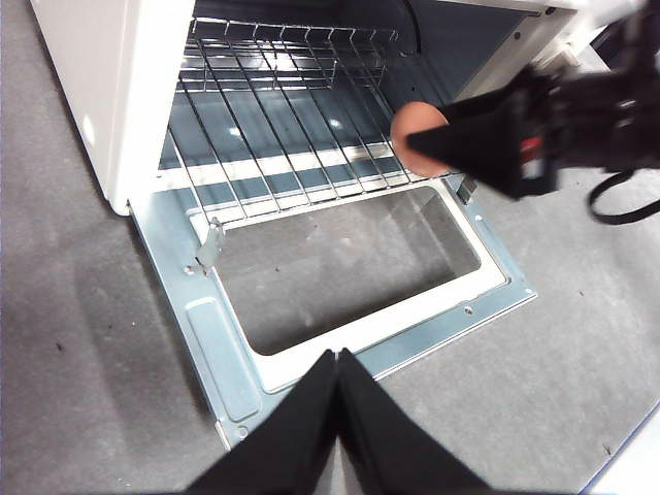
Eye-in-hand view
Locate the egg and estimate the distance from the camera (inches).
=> 419,129, 12.9 inches
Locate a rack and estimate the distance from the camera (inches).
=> 277,125, 15.7 inches
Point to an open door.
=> 205,330
